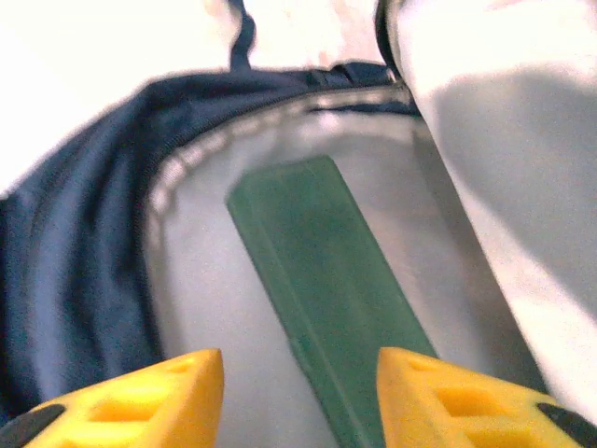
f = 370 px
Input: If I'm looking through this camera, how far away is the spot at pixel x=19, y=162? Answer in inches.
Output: 7.7 in
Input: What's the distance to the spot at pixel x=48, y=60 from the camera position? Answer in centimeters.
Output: 22.1 cm
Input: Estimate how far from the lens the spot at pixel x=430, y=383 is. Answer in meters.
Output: 0.072 m
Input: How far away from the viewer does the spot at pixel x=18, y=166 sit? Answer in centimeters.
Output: 19.5 cm
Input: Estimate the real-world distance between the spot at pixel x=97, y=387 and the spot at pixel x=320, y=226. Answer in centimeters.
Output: 13.6 cm
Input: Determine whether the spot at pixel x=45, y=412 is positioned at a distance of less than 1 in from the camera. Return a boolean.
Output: false
